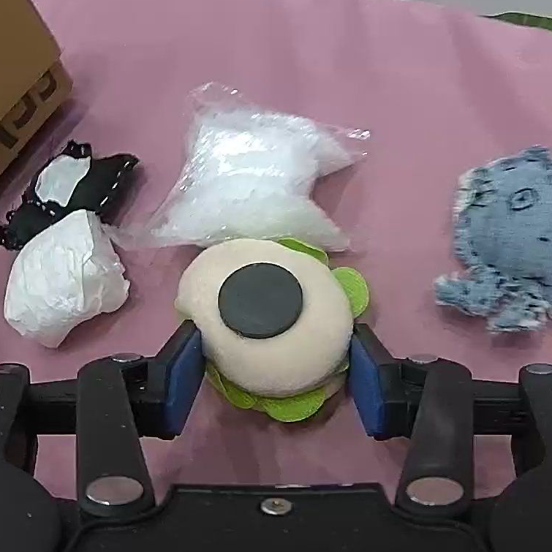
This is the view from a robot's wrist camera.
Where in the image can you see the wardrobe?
This image doesn't seem to have a wardrobe in it.

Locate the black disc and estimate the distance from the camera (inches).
x=265, y=316, 5.1 inches

